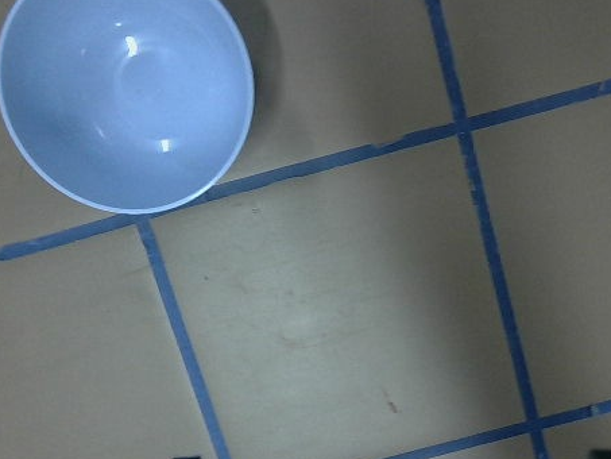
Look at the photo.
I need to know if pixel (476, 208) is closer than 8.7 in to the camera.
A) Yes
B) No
B
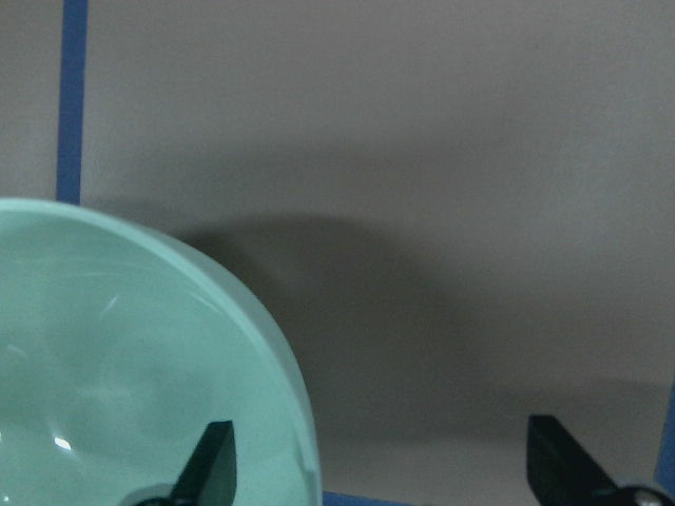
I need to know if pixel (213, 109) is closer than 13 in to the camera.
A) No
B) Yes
B
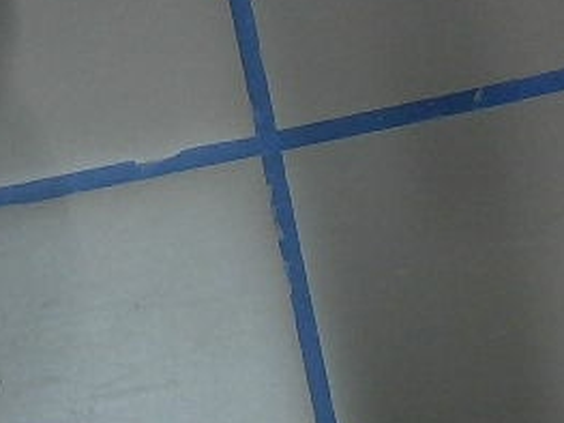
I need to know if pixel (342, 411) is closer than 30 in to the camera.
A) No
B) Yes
B
